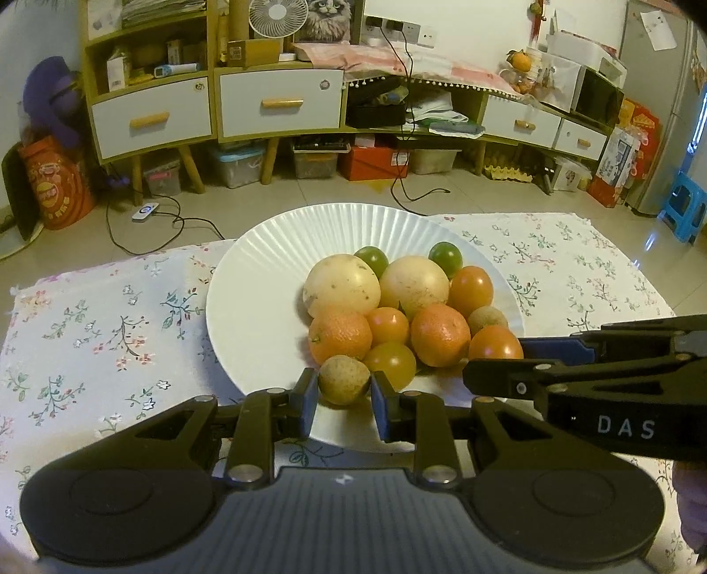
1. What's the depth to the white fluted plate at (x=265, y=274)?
23.2cm
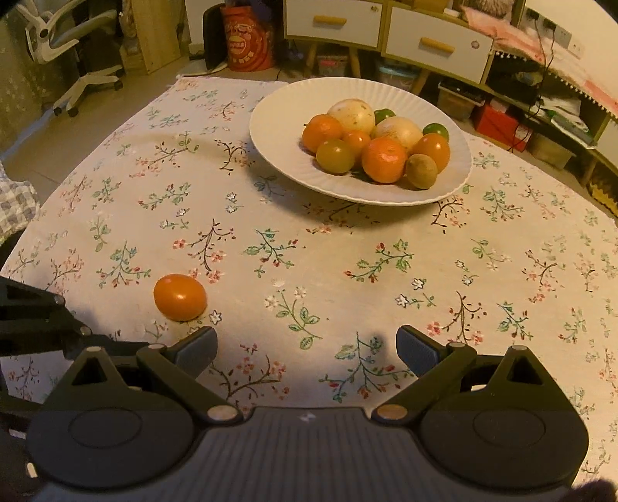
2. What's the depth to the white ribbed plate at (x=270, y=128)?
24.6cm
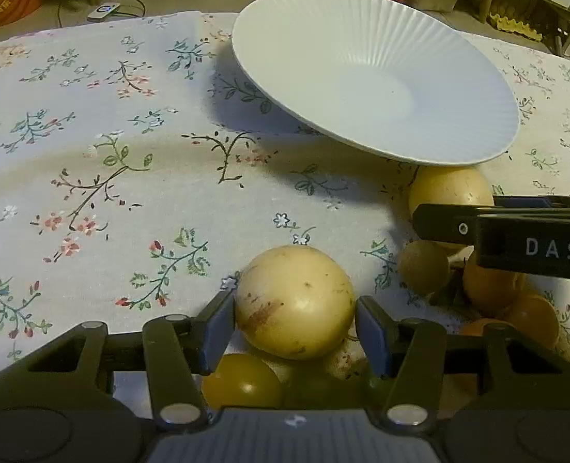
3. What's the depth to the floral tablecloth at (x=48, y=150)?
19.9cm
